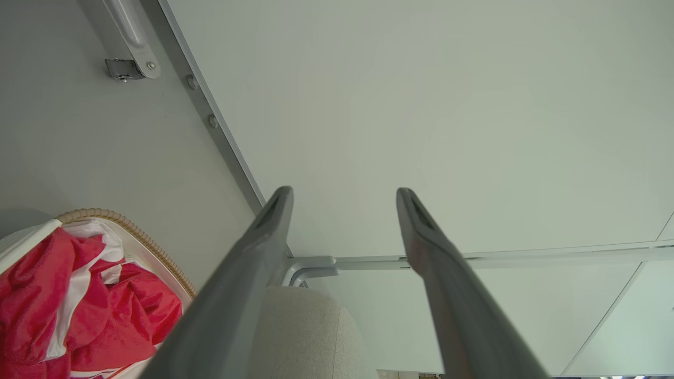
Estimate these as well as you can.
[request] I need to know: is the spot at <398, 305> nearer the camera than the spot at <76, 302> is? Reply YES or NO.
[reply] NO
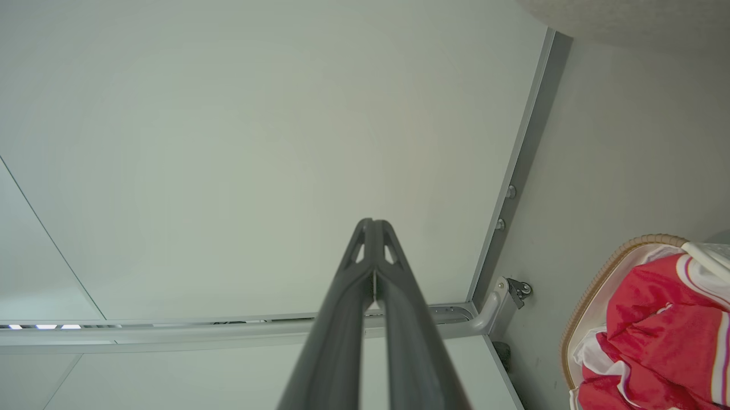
[request] I need to know: is the spot at <132, 208> nearer the camera than the spot at <595, 31> is? Reply YES or NO.
[reply] NO
